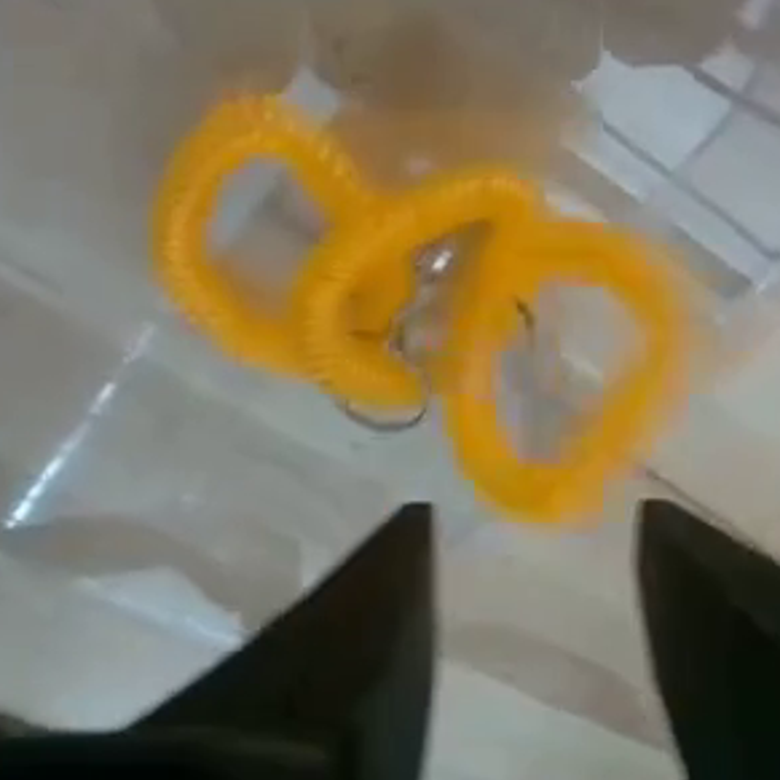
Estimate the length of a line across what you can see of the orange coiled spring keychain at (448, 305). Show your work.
Real span ≈ 11.8 cm
Opposite edges: (177, 150), (658, 425)
Span in the image = sqrt((658 - 177)^2 + (425 - 150)^2) = 554 px
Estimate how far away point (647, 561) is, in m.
0.104
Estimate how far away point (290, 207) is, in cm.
16.6
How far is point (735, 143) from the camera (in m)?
0.164
